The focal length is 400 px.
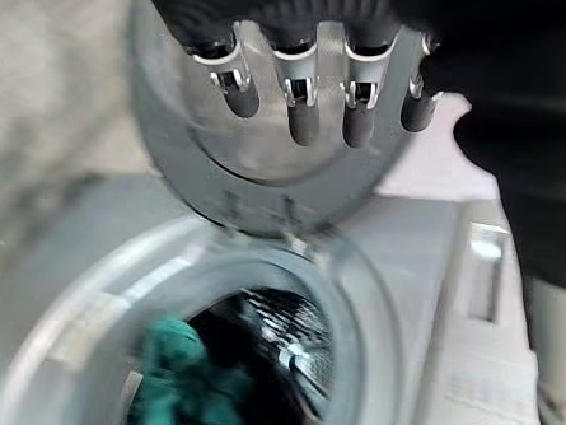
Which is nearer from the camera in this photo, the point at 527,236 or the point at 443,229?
the point at 527,236

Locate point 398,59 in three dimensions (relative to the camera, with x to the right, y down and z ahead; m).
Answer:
(0.113, -0.150, 0.375)

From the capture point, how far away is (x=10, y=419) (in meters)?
0.46

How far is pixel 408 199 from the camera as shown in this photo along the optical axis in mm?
466

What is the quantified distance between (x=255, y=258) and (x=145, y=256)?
15.6cm

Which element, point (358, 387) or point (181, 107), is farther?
point (181, 107)

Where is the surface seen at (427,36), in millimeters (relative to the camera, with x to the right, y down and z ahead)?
(25, -30, 65)

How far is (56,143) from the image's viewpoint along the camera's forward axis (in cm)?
67.4

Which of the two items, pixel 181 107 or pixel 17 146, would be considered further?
pixel 17 146

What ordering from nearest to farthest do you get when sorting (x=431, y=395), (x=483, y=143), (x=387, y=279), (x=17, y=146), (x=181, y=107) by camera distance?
1. (x=483, y=143)
2. (x=431, y=395)
3. (x=387, y=279)
4. (x=181, y=107)
5. (x=17, y=146)

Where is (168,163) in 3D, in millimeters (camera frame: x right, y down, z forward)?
(-146, -63, 536)

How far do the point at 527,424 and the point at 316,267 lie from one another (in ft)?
0.81

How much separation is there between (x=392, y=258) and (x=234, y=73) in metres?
0.32

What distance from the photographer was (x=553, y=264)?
61 millimetres

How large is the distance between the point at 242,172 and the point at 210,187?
0.173 feet

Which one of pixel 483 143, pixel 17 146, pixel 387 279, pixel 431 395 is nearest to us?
pixel 483 143

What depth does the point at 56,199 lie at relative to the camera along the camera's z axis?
680 millimetres

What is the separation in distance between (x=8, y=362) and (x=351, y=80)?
53.7cm

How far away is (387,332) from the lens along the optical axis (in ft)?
1.23

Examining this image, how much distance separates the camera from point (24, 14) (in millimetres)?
610

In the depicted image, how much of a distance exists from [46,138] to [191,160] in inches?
11.38

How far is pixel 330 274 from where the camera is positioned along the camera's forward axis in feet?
1.45

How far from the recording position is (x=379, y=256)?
431 mm
